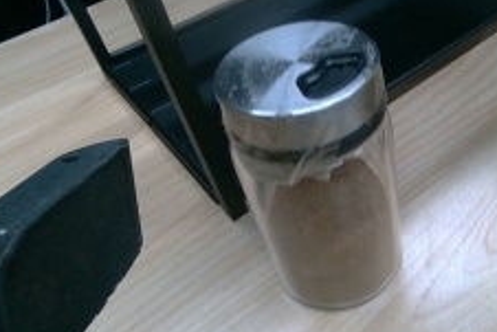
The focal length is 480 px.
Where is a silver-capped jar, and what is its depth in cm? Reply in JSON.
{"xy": [300, 91], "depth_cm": 13.9}
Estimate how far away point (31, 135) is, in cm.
30.8
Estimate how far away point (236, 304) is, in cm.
19.7
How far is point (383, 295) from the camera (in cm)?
19.0
